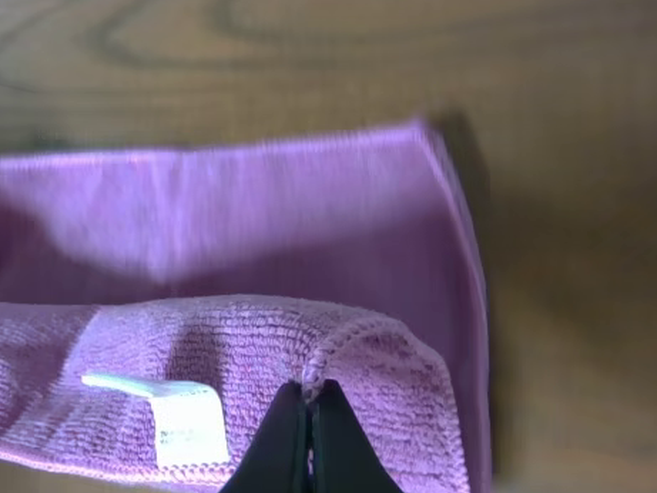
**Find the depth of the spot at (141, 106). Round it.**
Roughly 10in.

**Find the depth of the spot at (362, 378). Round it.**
Roughly 5in.

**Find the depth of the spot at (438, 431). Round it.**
Roughly 5in.

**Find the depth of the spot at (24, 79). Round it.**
Roughly 12in.

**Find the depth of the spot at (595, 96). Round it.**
Roughly 7in.

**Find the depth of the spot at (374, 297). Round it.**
Roughly 7in.

